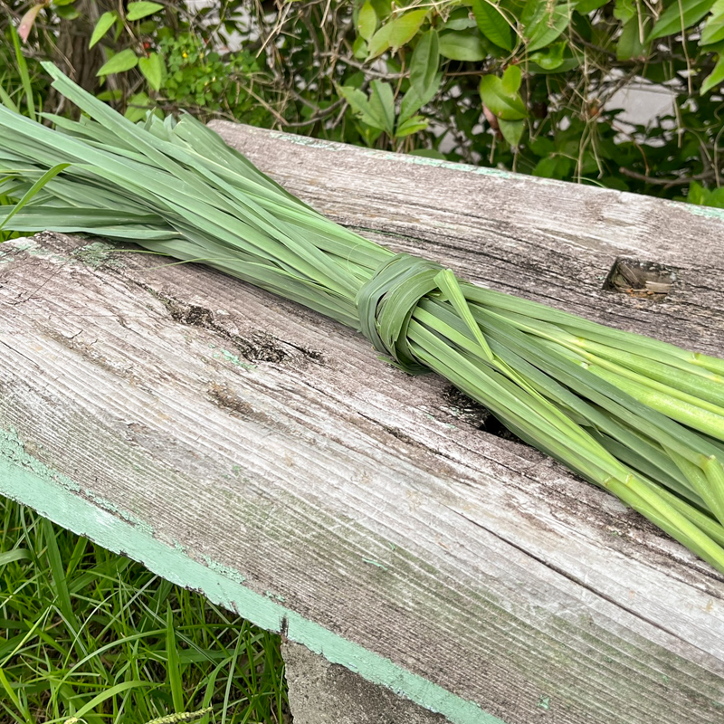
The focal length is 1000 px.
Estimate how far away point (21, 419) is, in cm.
43.0
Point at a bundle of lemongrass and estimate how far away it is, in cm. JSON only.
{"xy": [481, 338], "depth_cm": 40.0}
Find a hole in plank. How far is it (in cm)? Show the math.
Location: (640, 278)
Endpoints: (608, 275), (674, 281)
Apparent size = sqrt((674 - 608)^2 + (281 - 275)^2) = 66 px
True size: about 3.3 cm
Depth = focal length * true size / apparent size = 1000 * 3.3 / 66 = 50.0 cm
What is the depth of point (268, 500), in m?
0.387
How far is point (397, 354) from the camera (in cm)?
43.5
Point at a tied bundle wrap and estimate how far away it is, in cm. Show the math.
Location: (395, 306)
Endpoints: (386, 357), (406, 254)
Apparent size = sqrt((406 - 386)^2 + (357 - 254)^2) = 105 px
True size: about 4.4 cm
Depth = focal length * true size / apparent size = 1000 * 4.4 / 105 = 41.9 cm
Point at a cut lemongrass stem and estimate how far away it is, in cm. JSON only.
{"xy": [722, 366], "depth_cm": 38.4}
